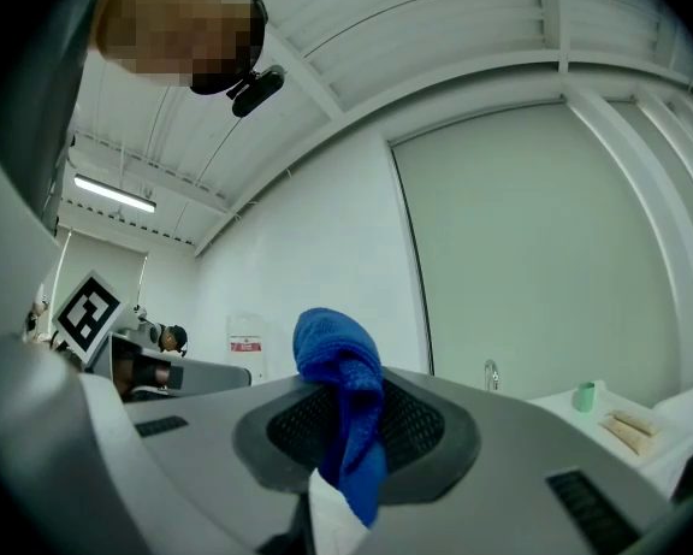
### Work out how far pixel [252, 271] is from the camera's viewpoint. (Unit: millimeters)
Pixel [252, 271] sits about 1774 millimeters away.

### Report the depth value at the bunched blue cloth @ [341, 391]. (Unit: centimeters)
I'd estimate 8 centimeters.

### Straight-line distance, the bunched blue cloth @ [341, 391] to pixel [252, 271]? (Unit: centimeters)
They're about 195 centimeters apart.

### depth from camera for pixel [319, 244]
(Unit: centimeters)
126 centimeters from the camera.

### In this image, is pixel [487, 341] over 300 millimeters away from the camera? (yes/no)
Yes.

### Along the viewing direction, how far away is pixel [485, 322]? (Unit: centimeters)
It's 71 centimeters away.

